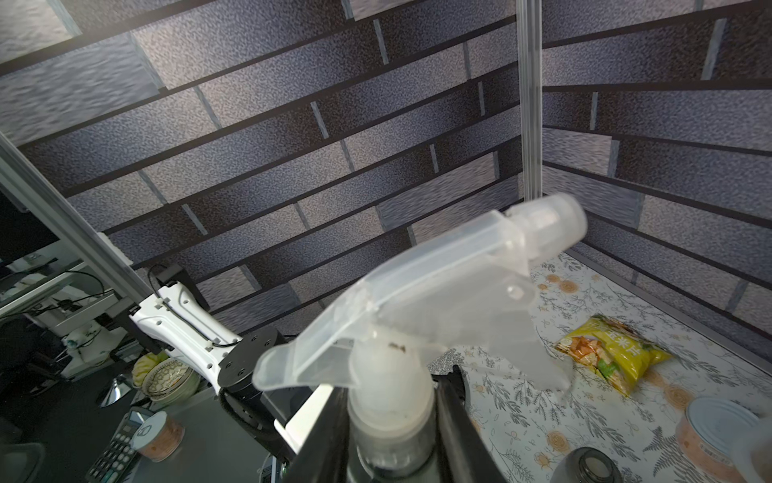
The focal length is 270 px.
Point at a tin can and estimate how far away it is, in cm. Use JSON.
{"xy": [706, 439], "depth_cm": 34.5}
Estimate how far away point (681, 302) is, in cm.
54.5
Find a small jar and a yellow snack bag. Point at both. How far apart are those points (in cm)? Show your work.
Small jar: pixel (156, 435), depth ≈ 59.7 cm
Yellow snack bag: pixel (614, 356), depth ≈ 47.4 cm
Offset across the image ≈ 93.5 cm
Depth offset = 59.7 − 47.4 = 12.3 cm
Total distance = √(offset across the image² + depth offset²) = √(93.5² + 12.3²) = 94.3 cm
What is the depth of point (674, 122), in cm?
44.9
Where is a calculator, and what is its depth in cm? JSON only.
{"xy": [116, 449], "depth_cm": 64.6}
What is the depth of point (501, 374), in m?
0.540
